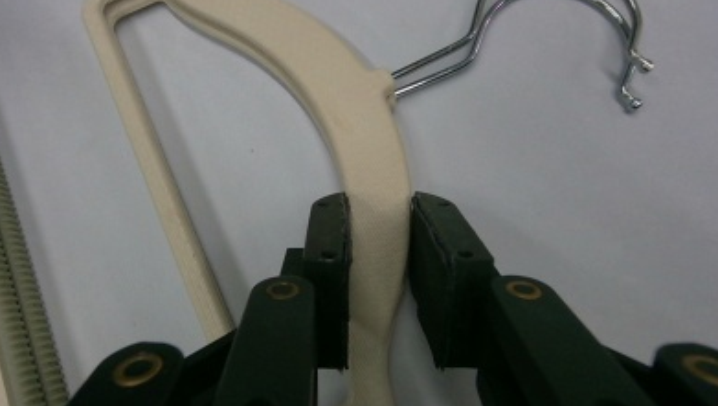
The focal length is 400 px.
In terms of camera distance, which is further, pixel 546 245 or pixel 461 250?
pixel 546 245

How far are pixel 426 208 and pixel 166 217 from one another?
7.4 cm

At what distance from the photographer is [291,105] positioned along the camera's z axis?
0.109 m

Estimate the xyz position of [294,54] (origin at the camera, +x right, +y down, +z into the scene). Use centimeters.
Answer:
(-1.7, -3.9, 10.4)

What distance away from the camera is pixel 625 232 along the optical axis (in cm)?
11.0

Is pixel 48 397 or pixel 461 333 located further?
pixel 48 397

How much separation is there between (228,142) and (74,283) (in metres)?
0.061

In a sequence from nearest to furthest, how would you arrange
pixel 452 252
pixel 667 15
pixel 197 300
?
pixel 452 252 → pixel 197 300 → pixel 667 15

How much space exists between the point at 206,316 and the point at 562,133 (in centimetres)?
11.1

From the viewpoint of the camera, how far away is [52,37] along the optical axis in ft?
0.442

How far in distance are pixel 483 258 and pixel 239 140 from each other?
0.084 m

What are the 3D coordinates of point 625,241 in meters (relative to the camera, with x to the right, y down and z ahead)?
(0.072, 0.010, 0.110)

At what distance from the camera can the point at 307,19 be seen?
108mm

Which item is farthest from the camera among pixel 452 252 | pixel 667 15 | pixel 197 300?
pixel 667 15

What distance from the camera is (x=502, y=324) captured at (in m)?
0.061

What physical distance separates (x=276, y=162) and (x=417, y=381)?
72 millimetres

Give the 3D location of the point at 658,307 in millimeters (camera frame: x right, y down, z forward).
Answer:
(77, 27, 105)

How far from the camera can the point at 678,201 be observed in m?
0.112

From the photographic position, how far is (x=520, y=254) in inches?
4.34

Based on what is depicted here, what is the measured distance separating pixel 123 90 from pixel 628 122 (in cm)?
15.3

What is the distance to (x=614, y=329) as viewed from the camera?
103 millimetres

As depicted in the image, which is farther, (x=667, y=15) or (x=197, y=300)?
(x=667, y=15)

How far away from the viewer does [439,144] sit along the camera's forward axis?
0.391 ft
